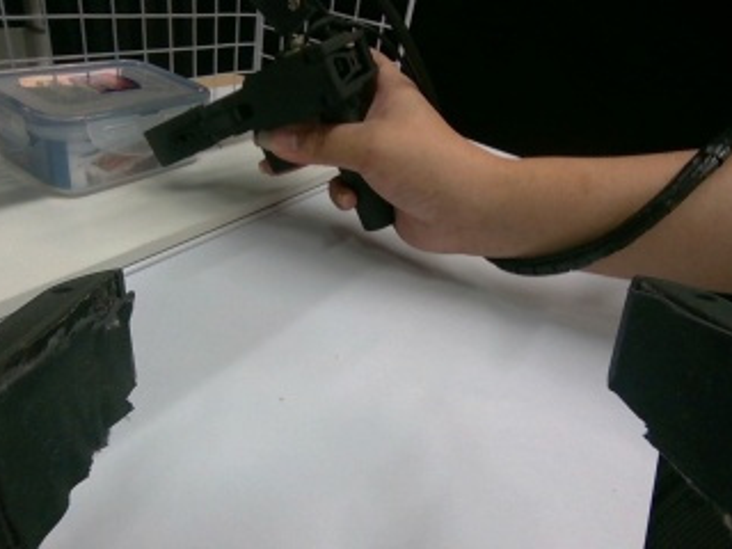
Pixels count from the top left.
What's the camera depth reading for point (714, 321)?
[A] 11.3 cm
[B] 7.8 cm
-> B
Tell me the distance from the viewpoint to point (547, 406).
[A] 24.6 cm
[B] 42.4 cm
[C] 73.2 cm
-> A
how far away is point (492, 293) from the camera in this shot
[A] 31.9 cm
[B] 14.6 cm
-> A
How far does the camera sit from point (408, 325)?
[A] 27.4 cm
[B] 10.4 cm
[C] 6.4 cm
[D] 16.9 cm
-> A
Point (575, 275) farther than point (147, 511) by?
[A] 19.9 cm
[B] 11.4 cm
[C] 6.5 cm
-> A
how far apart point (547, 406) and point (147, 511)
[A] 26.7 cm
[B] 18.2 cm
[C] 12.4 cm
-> B
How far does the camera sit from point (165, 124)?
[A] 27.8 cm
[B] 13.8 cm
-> A
